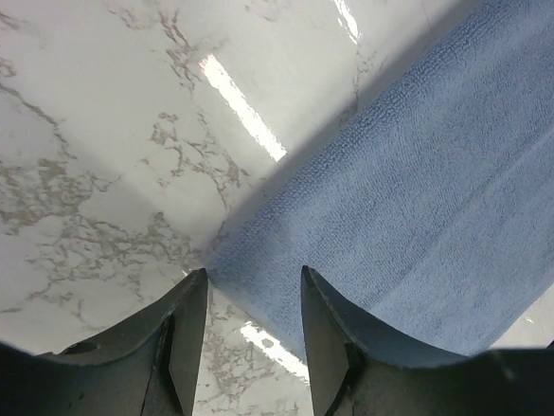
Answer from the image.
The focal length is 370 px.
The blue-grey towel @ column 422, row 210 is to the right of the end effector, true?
Yes.
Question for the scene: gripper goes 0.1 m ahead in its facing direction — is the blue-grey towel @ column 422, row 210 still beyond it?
No.
